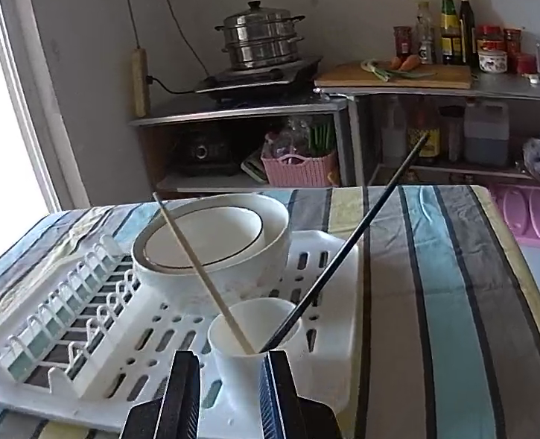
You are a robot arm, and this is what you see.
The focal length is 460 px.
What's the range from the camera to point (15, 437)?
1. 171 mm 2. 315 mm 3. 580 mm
2. 315 mm

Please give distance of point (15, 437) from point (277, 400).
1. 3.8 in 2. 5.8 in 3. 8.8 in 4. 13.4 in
4. 13.4 in

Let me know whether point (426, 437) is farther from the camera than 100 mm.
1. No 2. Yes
2. Yes

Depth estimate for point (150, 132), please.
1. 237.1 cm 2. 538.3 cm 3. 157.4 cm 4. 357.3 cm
3. 157.4 cm

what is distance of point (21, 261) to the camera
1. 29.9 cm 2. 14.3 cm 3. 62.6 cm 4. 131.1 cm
3. 62.6 cm

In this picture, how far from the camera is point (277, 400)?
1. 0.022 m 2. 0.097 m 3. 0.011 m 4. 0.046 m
2. 0.097 m

